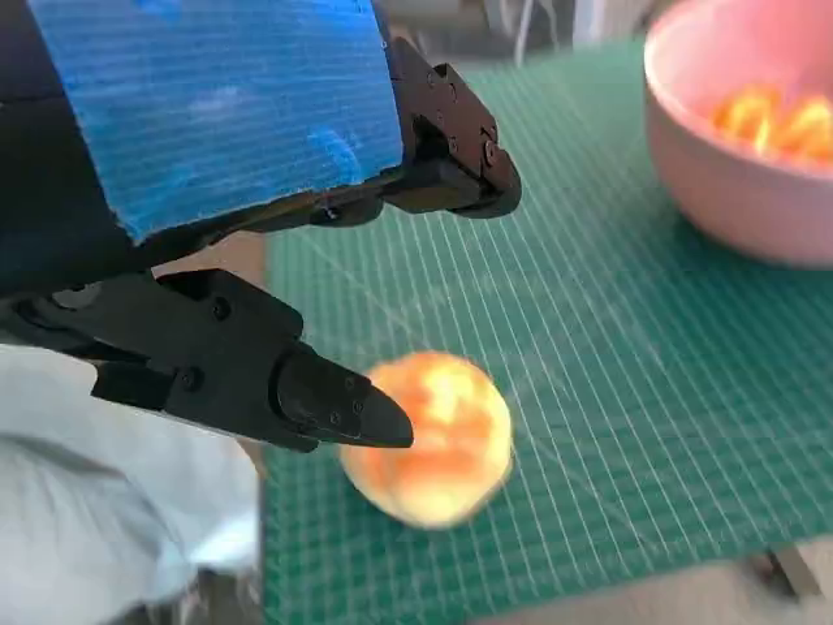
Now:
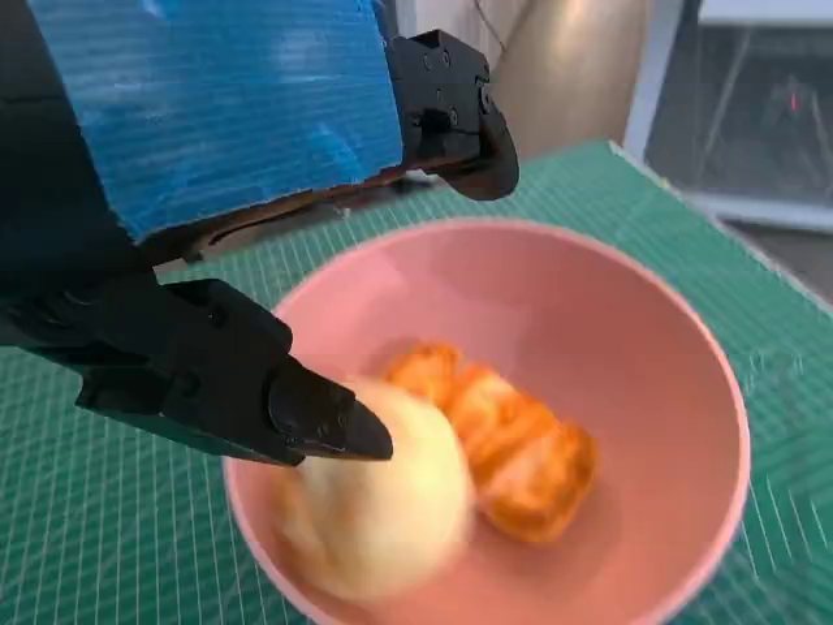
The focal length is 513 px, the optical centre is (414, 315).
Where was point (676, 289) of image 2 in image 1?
out of view
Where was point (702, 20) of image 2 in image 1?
out of view
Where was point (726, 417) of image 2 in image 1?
out of view
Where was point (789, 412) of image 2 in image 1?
out of view
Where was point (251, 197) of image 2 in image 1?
on the gripper
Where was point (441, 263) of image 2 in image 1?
[766, 25]
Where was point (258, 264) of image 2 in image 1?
[525, 74]
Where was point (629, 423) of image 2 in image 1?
out of view
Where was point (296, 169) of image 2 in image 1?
on the gripper
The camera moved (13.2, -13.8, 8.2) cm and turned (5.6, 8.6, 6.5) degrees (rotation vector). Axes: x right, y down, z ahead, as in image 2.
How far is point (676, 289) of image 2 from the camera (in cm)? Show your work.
Same point in image 1: out of view, so can't triangulate
Depth ~ 34.9 cm
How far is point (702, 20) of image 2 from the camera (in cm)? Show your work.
Same point in image 1: out of view, so can't triangulate
Depth ~ 80.9 cm
